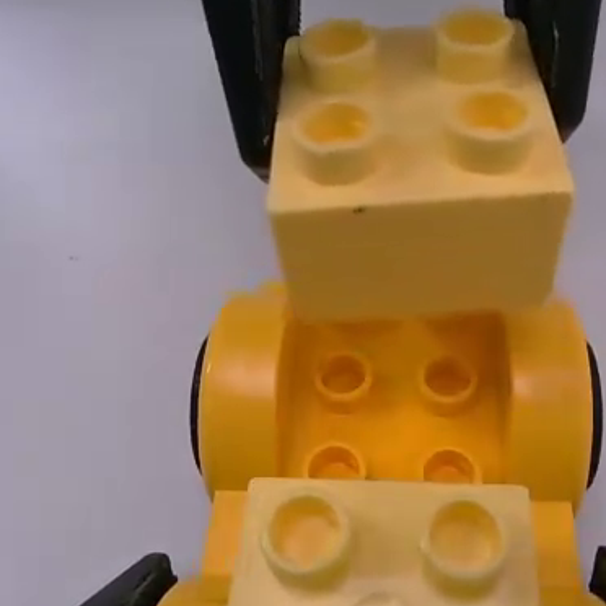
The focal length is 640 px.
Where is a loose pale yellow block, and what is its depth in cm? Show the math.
Pixel: (419, 248)
Opposite edges: (270, 174), (566, 155)
Size in pixels = √((566 - 270)² + (174 - 155)²) = 297 px
Physical size ≈ 3.2 cm
Distance = focal length · physical size / size in pixels = 640 · 3.2 / 297 = 6.9 cm
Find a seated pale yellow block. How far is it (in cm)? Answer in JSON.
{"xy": [378, 593], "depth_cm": 6.5}
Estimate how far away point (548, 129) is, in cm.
6.9
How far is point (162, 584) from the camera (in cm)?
8.7
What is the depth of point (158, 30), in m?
0.211
